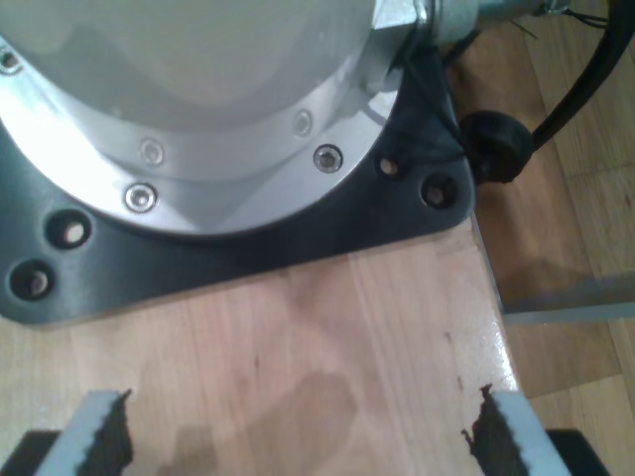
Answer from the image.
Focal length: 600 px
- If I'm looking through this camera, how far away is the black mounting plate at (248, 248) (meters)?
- The camera is 0.181 meters from the black mounting plate at (248, 248).
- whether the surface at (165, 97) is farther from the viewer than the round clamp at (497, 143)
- Nope
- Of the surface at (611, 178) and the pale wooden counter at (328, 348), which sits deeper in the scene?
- My answer is the surface at (611, 178).
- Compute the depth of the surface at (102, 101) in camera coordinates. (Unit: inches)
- About 4.8 inches.
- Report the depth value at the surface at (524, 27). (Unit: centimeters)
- 104.4 centimeters, roughly.
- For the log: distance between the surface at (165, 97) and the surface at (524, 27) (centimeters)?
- roughly 106.0 centimeters
